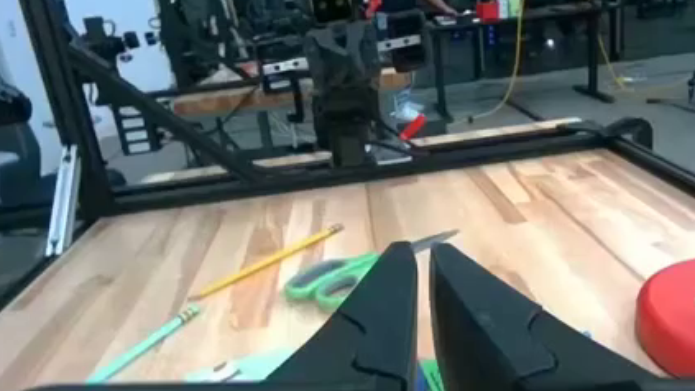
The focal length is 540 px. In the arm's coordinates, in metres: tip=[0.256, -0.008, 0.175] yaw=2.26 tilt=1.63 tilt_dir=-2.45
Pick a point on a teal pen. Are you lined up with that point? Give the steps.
Teal pen: pixel (184, 316)
Going straight down, the gripper lands: below the image
Error right in the image ≈ -0.207 m
Error up in the image ≈ 0.309 m
Image right, in the arm's axes = (cos(yaw), sin(yaw)) = (cos(2.26), sin(2.26)) = (-0.636, 0.772)
Image up, in the arm's axes = (-sin(yaw), cos(yaw)) = (-0.772, -0.636)
Move = error right × image right + error up × image up = -0.207 × (-0.636, 0.772) + 0.309 × (-0.772, -0.636) = (-0.107, -0.356) m
Goal = tip + move = (0.256, -0.008) + (-0.107, -0.356) = (0.149, -0.364) m
Length of the move = √((-0.107)² + (-0.356)²) = 0.372 m
Lined up (within 0.02 m)? 0.372 ≥ 0.02, so no
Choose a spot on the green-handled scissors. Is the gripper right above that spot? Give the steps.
Green-handled scissors: pixel (324, 283)
Going straight down, the gripper lands: below the image
Error right in the image ≈ -0.084 m
Error up in the image ≈ 0.327 m
Image right, in the arm's axes = (cos(yaw), sin(yaw)) = (cos(2.26), sin(2.26)) = (-0.636, 0.772)
Image up, in the arm's axes = (-sin(yaw), cos(yaw)) = (-0.772, -0.636)
Move = error right × image right + error up × image up = -0.084 × (-0.636, 0.772) + 0.327 × (-0.772, -0.636) = (-0.199, -0.273) m
Goal = tip + move = (0.256, -0.008) + (-0.199, -0.273) = (0.057, -0.281) m
Length of the move = √((-0.199)² + (-0.273)²) = 0.338 m
Lined up (within 0.02 m)? 0.338 ≥ 0.02, so no
